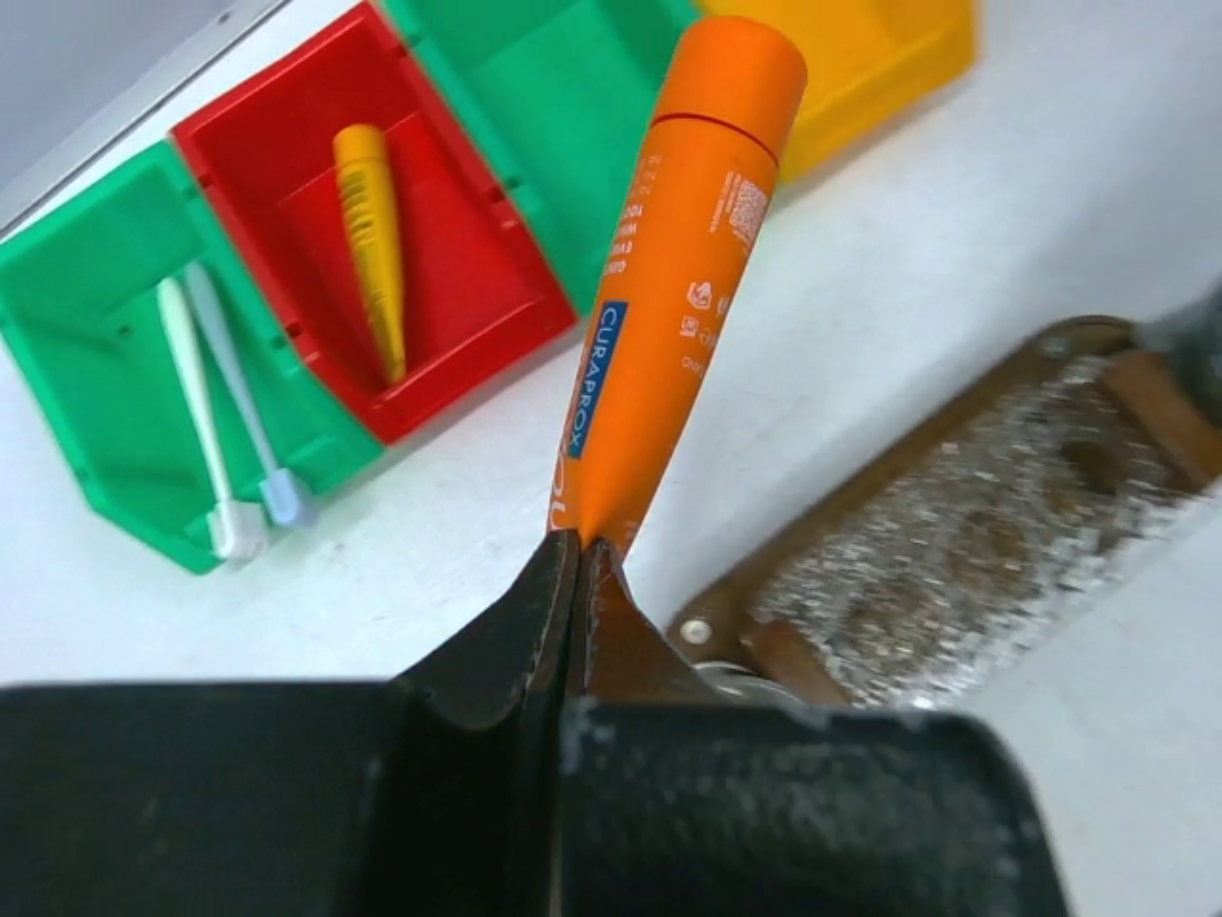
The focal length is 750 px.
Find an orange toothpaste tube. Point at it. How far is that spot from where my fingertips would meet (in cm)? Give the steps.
Where the fingertips would meet: at (581, 553), depth ≈ 14.9 cm
Orange toothpaste tube: at (736, 81), depth ≈ 14.5 cm
Ahead = object depth − fingertip depth = 14.5 − 14.9 = -0.4 cm
Right of the fingertips ≈ 3.0 cm
Down from the fingertips ≈ -9.2 cm
Total distance = √(ahead² + right² + down²) = √((-0.4)² + 3.0² + (-9.2)²) = 9.7 cm
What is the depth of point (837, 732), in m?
0.03
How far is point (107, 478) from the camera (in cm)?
35.2
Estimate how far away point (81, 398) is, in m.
0.37
